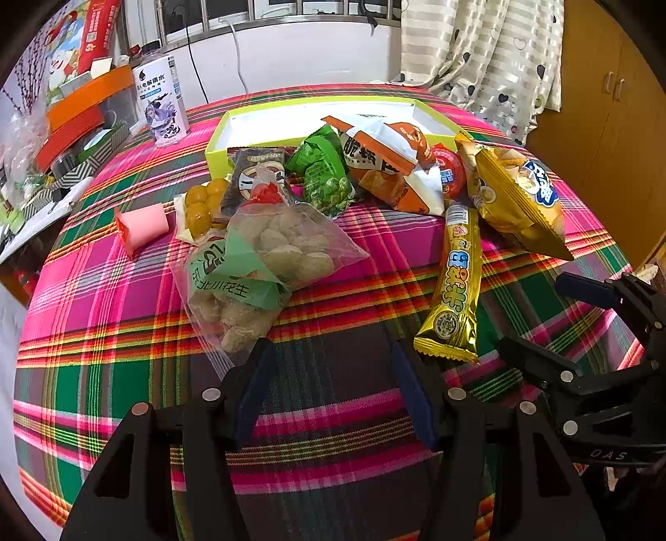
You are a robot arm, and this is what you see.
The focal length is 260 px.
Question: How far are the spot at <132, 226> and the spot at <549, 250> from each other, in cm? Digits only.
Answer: 30.7

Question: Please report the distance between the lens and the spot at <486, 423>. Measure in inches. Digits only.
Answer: 2.4

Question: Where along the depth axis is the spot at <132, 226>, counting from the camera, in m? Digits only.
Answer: 0.146

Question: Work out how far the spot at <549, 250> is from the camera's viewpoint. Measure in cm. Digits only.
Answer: 13.4

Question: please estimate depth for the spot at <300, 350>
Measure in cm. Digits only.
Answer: 12.7

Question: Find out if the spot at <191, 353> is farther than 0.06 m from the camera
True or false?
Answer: True

